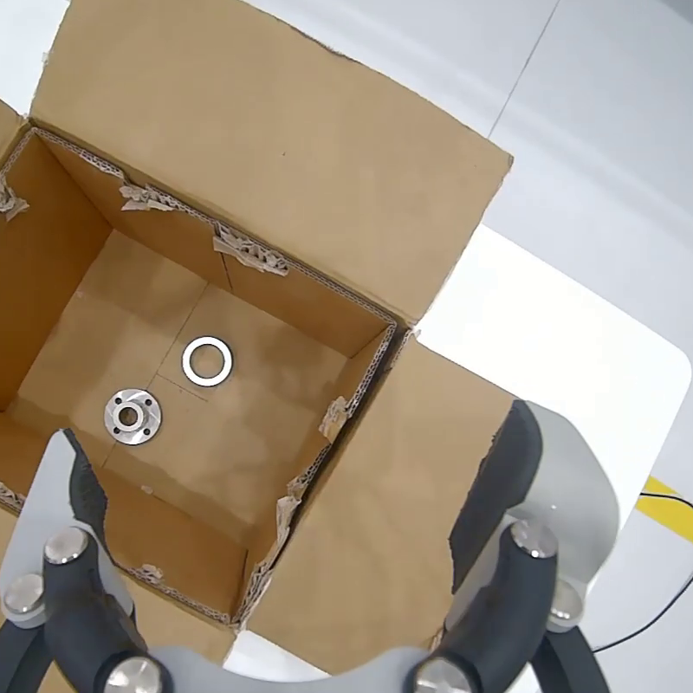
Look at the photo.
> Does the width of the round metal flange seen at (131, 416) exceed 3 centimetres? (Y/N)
Y
